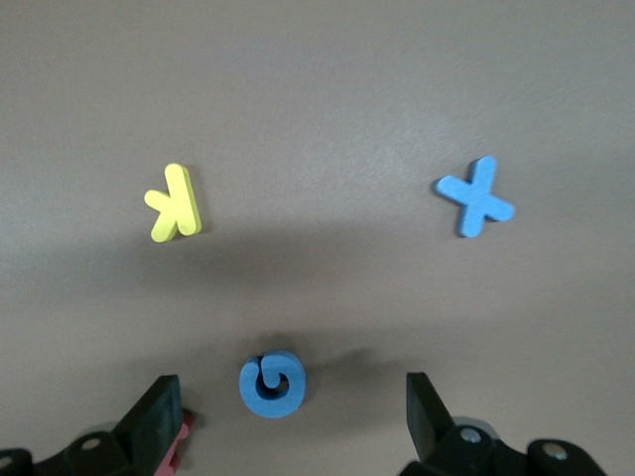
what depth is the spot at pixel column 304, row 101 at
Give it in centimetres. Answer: 17.7 centimetres
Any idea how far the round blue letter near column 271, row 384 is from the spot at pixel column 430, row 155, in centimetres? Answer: 13.2 centimetres
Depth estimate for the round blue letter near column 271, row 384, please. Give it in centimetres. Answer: 18.2 centimetres
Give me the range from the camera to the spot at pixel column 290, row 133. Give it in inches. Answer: 7.0 inches
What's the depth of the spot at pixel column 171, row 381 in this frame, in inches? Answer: 5.6 inches
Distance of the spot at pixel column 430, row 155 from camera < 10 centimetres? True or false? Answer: False
